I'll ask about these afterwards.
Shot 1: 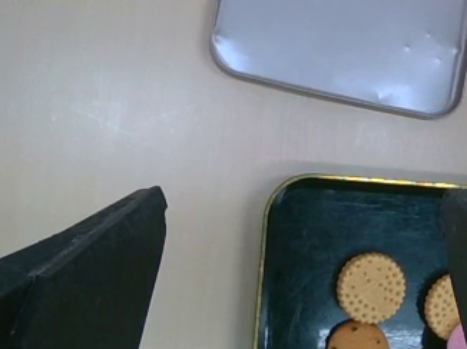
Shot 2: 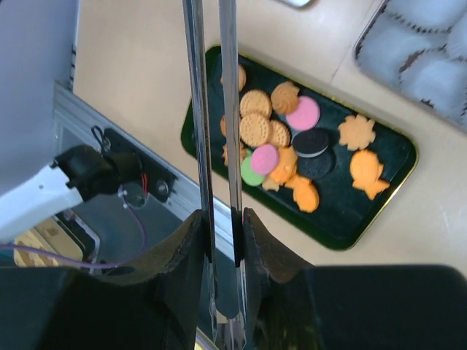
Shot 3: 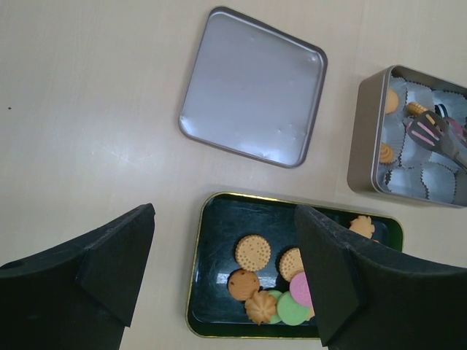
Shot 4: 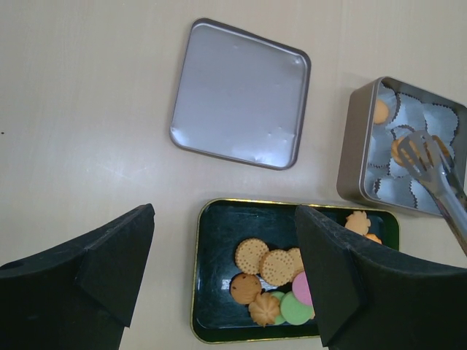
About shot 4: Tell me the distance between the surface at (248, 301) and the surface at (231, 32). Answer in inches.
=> about 14.9 inches
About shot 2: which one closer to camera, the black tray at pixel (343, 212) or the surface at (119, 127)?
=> the black tray at pixel (343, 212)
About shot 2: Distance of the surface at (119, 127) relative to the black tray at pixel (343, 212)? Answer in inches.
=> about 18.3 inches
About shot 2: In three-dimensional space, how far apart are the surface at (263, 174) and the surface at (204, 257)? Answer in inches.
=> about 10.7 inches
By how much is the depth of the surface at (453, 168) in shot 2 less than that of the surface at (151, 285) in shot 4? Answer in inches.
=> 1.9 inches
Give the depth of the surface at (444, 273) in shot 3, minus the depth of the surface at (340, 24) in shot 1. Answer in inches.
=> -13.0 inches
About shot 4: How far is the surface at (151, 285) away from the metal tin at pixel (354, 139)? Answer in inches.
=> about 13.7 inches
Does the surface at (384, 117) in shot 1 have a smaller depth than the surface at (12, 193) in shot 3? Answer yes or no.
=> no
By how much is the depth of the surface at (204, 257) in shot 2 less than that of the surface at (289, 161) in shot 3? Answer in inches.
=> 10.2 inches
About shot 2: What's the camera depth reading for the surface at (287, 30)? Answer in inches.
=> about 14.5 inches
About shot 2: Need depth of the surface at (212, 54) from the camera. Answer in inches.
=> about 17.0 inches
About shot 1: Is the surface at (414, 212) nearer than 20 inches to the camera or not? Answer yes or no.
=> yes
